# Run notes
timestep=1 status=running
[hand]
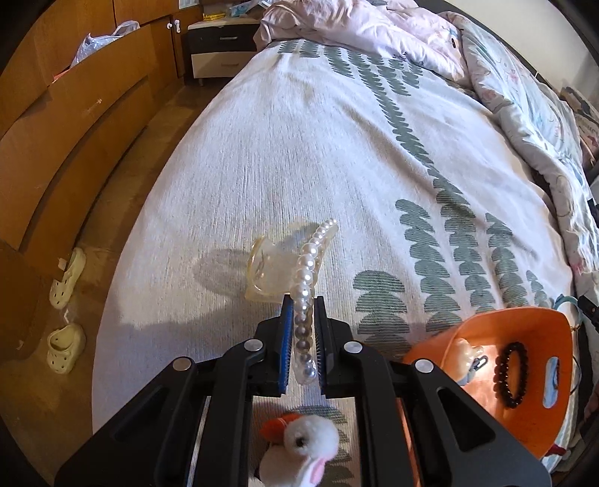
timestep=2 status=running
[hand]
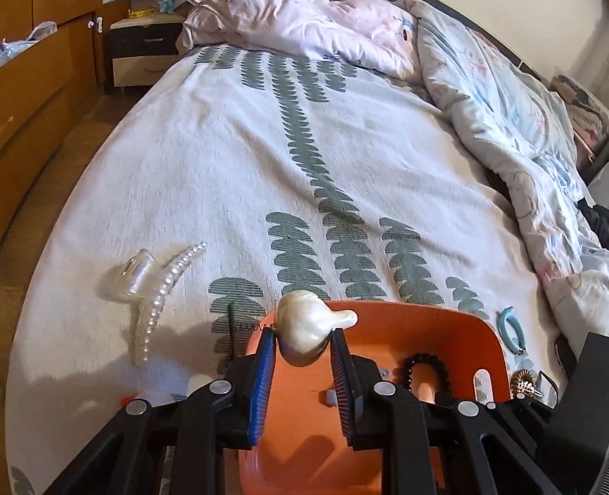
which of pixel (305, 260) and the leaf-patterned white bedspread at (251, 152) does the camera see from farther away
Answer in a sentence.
I think the leaf-patterned white bedspread at (251, 152).
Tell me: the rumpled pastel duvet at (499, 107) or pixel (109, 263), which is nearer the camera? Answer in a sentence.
It looks like pixel (109, 263) is nearer.
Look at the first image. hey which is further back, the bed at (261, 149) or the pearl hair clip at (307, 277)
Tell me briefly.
The bed.
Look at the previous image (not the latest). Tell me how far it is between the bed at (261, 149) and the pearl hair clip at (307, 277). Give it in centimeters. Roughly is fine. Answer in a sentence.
I get 15 cm.
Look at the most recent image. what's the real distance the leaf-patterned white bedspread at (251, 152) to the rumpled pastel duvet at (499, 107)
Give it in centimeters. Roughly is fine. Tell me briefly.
Just about 109 cm.
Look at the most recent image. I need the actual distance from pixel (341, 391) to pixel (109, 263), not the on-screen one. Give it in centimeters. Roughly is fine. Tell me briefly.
Straight line: 22 cm.
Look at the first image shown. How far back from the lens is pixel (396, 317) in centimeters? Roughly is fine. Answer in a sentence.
The depth is 16 cm.
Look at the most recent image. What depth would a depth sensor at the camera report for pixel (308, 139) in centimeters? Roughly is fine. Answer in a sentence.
Pixel (308, 139) sits about 40 cm away.
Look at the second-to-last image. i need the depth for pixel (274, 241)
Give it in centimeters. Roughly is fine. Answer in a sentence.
Pixel (274, 241) sits about 17 cm away.
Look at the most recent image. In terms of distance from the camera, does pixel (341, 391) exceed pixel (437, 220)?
no
